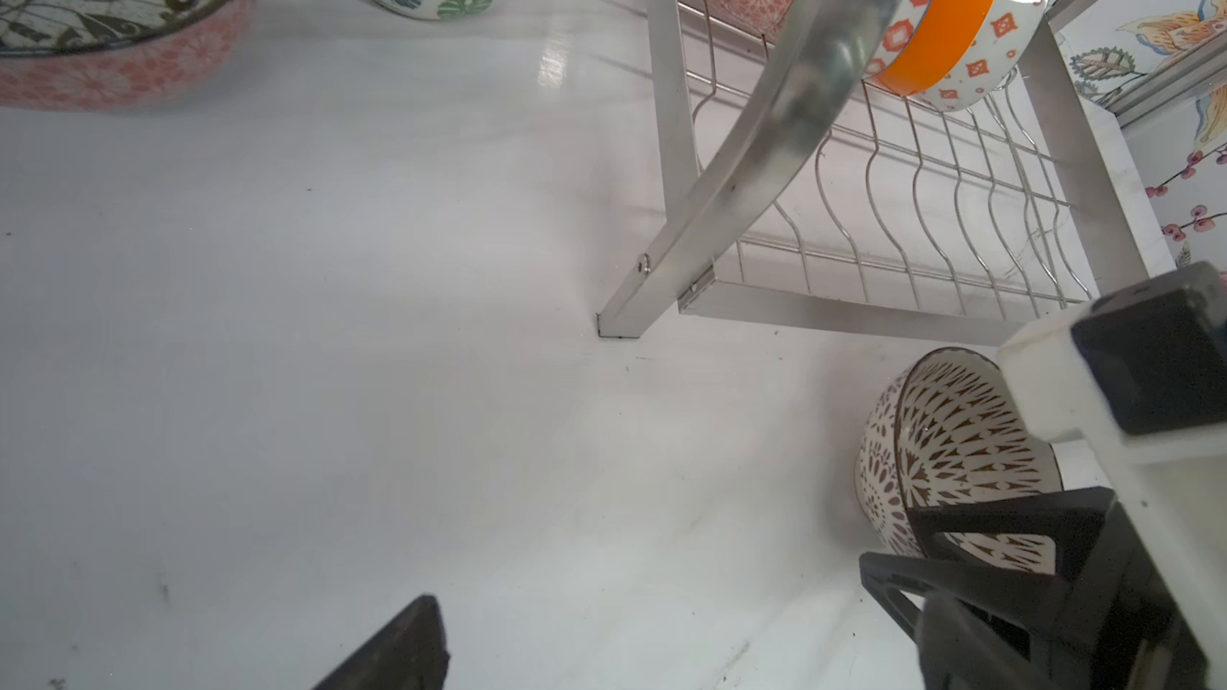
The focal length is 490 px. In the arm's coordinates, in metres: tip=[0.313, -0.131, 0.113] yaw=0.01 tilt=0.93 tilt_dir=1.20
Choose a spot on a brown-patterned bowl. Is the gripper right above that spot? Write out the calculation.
Brown-patterned bowl: at (948, 445)
Where the gripper would land: (562, 589)
Error right in the image ≈ 0.185 m
Error up in the image ≈ 0.058 m
Image right, in the arm's axes = (cos(yaw), sin(yaw)) = (cos(0.01), sin(0.01)) = (1.000, 0.010)
Image up, in the arm's axes = (-sin(yaw), cos(yaw)) = (-0.010, 1.000)
Move = error right × image right + error up × image up = 0.185 × (1.000, 0.010) + 0.058 × (-0.010, 1.000) = (0.184, 0.060) m
New position = tip + move = (0.313, -0.131) + (0.184, 0.060) = (0.497, -0.071) m
Length of the move = √(0.184² + 0.060²) = 0.194 m
Lined up (within 0.02 m)? 0.194 ≥ 0.02, so no
